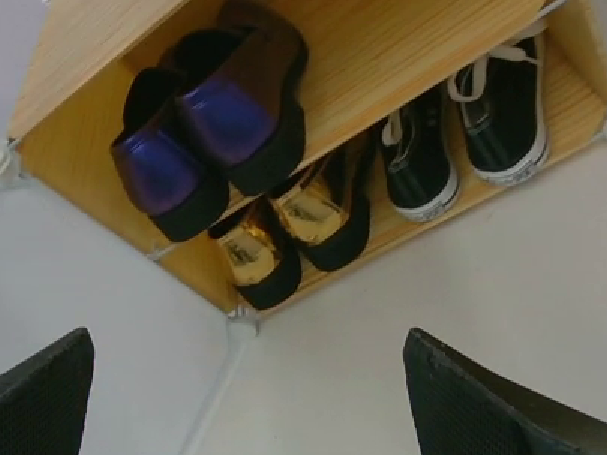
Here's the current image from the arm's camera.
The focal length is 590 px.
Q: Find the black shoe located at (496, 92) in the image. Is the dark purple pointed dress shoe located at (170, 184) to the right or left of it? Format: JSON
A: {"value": "left"}
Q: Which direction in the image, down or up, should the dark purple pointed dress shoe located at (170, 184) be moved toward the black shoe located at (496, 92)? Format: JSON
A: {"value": "up"}
